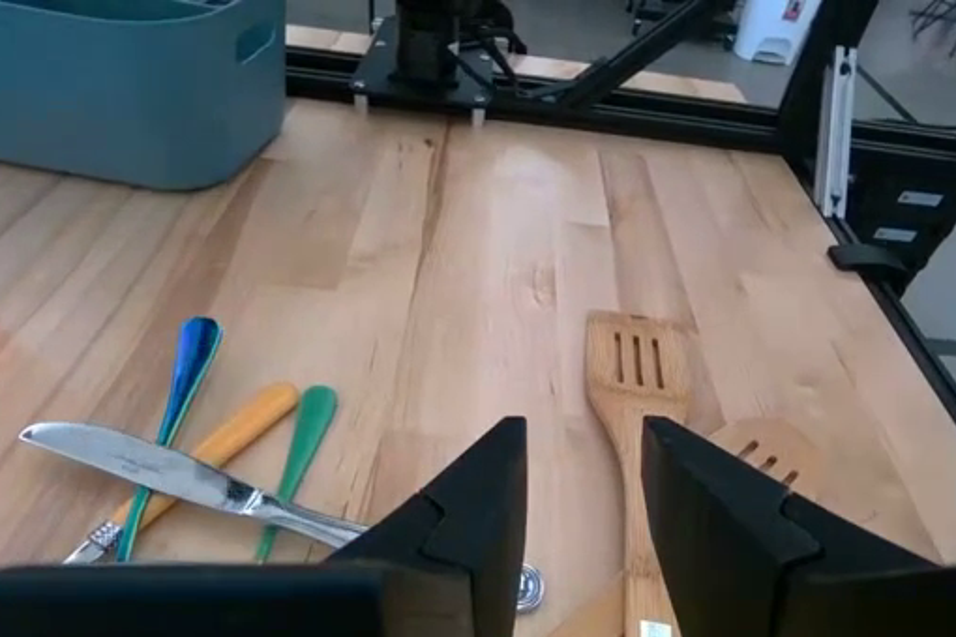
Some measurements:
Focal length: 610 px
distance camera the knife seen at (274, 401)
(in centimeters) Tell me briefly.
Around 30.0 centimeters.
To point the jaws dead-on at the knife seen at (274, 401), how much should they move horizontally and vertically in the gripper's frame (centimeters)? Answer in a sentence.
In gripper coordinates, pointing the fingers straight at the knife seen at (274, 401) calls for a shift of 13.8 centimeters left and 7.4 centimeters down.
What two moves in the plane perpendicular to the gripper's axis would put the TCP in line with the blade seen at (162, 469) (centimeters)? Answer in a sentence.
To line the gripper up with the blade seen at (162, 469) in its own frame, it should move 16.8 centimeters left and 8.3 centimeters down.
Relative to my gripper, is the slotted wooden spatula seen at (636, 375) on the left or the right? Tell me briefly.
Confirmed: right.
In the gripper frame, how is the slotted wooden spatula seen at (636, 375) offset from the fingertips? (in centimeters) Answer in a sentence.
Go 5.0 centimeters right, 8.3 centimeters down and 23.0 centimeters forward.
